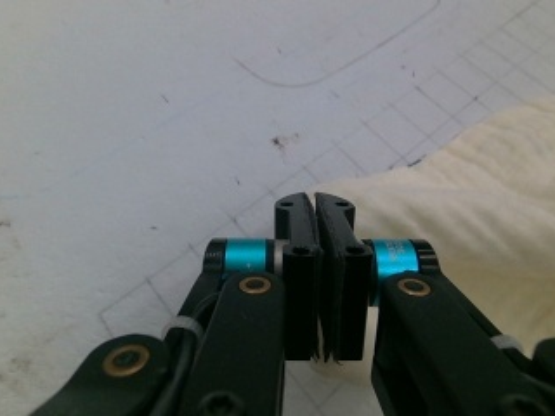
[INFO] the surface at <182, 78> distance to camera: 18.4 centimeters
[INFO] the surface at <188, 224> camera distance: 15.0 centimeters
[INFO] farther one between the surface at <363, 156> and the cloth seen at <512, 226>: The surface at <363, 156>
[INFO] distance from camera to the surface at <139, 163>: 16.0 centimeters
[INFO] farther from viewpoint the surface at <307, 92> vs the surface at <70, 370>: The surface at <307, 92>
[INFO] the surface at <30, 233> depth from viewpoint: 14.3 centimeters
